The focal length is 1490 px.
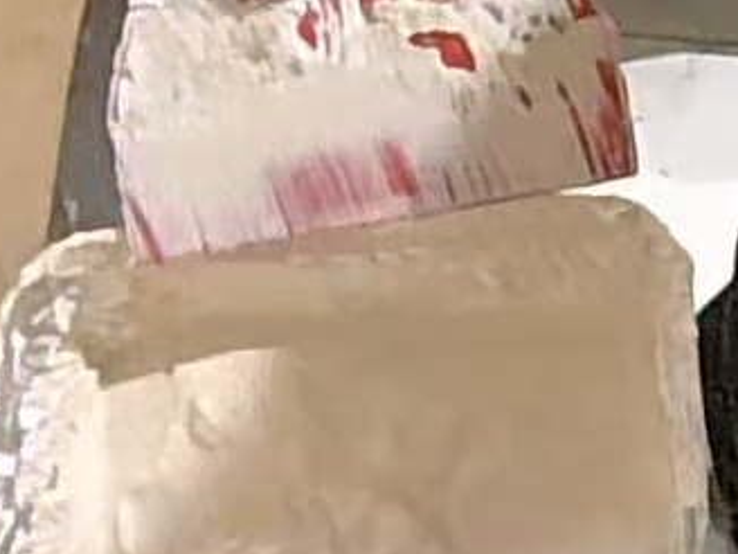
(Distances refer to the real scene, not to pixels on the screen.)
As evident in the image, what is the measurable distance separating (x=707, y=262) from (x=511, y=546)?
112.8 cm

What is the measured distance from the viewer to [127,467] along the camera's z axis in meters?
0.40

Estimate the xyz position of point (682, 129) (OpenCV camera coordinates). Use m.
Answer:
(0.314, -0.147, 1.462)

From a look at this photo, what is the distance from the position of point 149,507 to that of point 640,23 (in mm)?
1154

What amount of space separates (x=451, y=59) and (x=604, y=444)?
103 millimetres

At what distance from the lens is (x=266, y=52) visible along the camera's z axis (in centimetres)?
37.0

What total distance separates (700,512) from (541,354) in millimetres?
67

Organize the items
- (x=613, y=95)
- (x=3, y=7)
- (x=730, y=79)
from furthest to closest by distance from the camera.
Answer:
(x=730, y=79) → (x=3, y=7) → (x=613, y=95)

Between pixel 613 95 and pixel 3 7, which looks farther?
pixel 3 7

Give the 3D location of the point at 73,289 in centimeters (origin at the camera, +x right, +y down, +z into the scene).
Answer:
(-7.5, 0.3, 38.8)

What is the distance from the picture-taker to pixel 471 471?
372 millimetres

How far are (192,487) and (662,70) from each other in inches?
45.32

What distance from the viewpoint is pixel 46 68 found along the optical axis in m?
0.90

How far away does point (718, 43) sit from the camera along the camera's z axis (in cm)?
145.5

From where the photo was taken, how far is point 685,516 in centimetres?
33.2

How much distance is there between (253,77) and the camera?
0.37m

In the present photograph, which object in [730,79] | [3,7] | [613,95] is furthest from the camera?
[730,79]

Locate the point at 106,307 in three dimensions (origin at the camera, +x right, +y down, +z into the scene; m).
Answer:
(-0.068, 0.008, 0.398)

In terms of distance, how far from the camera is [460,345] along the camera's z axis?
383 millimetres

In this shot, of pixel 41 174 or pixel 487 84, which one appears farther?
pixel 41 174

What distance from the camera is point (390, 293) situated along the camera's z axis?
0.39 meters

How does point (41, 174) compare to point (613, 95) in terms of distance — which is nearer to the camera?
point (613, 95)

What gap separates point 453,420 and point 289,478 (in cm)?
4.6
